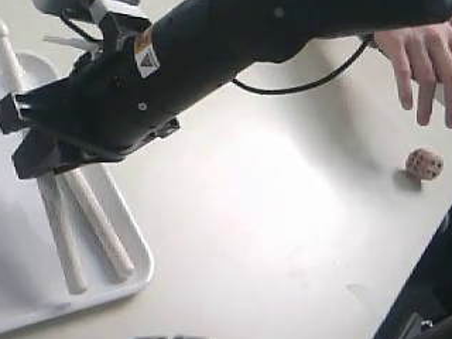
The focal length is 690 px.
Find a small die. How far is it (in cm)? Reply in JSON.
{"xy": [423, 163], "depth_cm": 72.2}
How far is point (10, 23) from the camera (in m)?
0.641
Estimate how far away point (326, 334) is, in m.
0.579
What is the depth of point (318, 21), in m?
0.335
